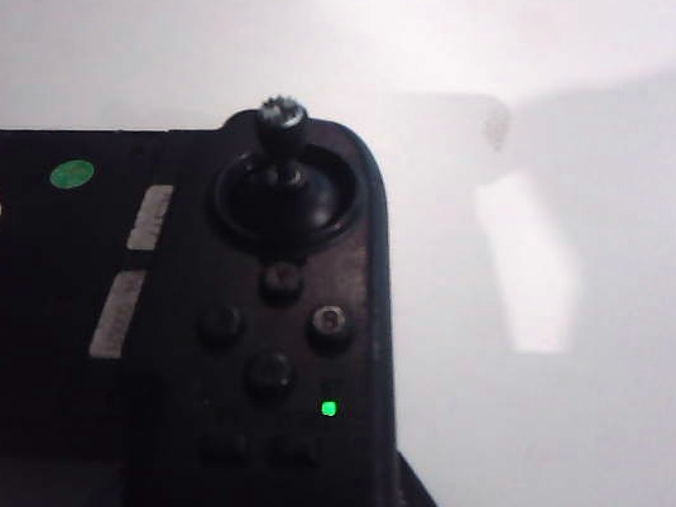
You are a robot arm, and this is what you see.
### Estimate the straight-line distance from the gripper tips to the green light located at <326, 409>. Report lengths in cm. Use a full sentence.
The green light located at <326, 409> is located 1.8 centimeters from the end effector's fingertips.

